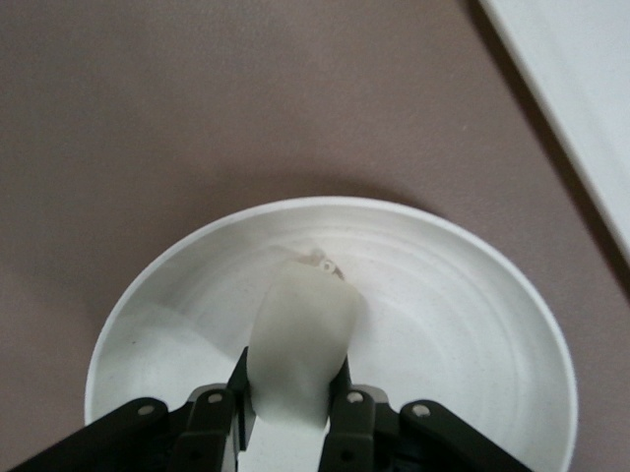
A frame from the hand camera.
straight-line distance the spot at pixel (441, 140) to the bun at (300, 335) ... 9.3 centimetres.
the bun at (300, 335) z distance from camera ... 13.1 centimetres.
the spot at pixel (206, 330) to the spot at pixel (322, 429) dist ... 6.6 centimetres.
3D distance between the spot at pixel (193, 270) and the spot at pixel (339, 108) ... 8.5 centimetres.
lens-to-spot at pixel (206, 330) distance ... 16.6 centimetres.
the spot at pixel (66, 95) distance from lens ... 14.8 centimetres.
